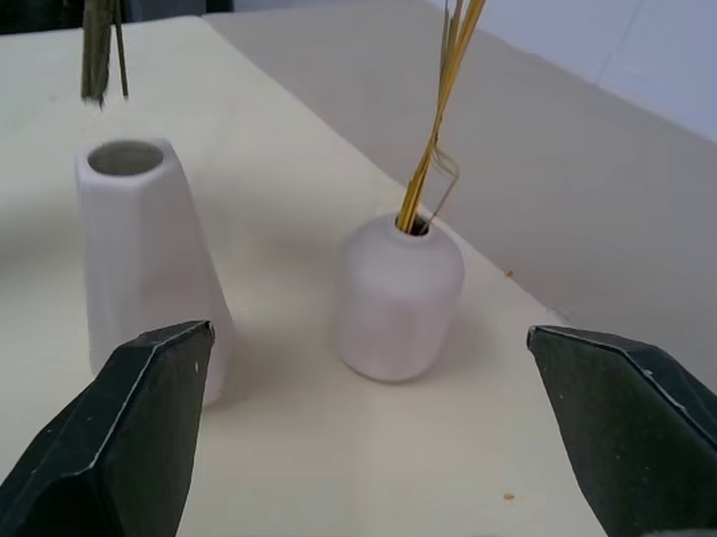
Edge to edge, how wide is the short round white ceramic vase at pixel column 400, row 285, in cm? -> Approximately 6.6 centimeters.
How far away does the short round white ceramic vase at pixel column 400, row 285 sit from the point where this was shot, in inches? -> Approximately 10.7 inches.
